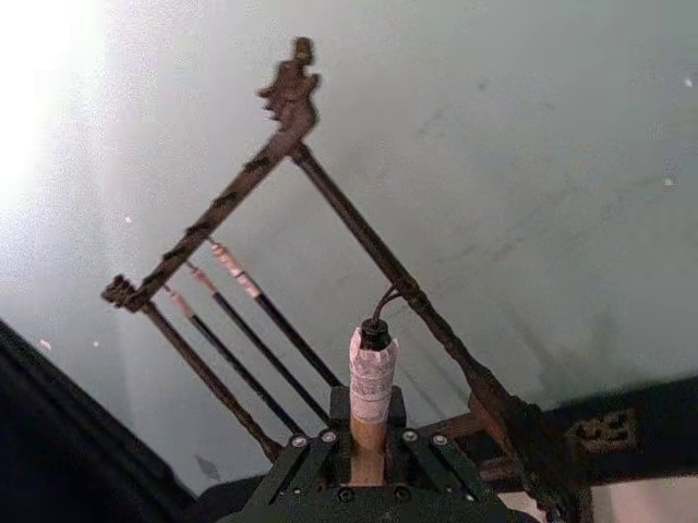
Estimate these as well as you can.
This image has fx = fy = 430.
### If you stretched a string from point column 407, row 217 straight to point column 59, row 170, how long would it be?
about 48.1cm

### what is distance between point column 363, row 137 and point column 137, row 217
about 34.0cm

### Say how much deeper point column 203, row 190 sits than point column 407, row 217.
about 9.0cm

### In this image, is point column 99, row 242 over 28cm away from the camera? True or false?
true

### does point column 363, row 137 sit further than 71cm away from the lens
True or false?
false

